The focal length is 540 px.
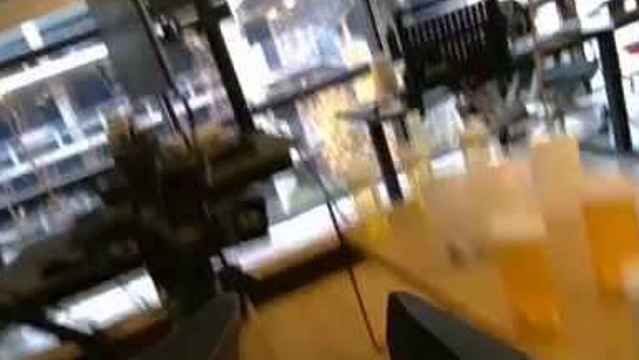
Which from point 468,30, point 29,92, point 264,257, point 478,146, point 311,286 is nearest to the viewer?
point 478,146

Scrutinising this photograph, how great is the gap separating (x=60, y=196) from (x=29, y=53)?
0.946 metres

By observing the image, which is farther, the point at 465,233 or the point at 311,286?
the point at 311,286

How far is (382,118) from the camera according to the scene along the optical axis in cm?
259.1

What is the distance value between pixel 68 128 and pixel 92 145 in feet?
0.598

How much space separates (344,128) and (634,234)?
383.8 cm

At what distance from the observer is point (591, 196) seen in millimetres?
283

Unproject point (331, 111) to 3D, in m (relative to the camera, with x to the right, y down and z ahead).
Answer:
(0.074, -0.497, 4.070)

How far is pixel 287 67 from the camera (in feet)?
12.998

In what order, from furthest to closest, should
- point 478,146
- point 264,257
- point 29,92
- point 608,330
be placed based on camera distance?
1. point 29,92
2. point 264,257
3. point 478,146
4. point 608,330

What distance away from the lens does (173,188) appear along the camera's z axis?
601 millimetres

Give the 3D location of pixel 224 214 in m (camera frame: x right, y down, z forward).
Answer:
(-0.107, 0.040, 0.598)

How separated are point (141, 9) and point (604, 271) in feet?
3.259

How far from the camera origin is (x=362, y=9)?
4056 millimetres

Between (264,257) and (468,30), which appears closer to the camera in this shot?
(264,257)

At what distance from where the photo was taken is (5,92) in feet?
10.994

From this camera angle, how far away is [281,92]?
3.973m

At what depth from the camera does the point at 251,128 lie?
1580mm

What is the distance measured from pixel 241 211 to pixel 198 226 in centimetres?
5.1

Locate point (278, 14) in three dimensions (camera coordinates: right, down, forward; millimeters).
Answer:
(-304, -1161, 3876)

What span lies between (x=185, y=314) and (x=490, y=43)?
2233 millimetres

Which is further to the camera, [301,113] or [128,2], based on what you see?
[301,113]

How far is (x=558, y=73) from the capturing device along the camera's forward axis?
3896 millimetres
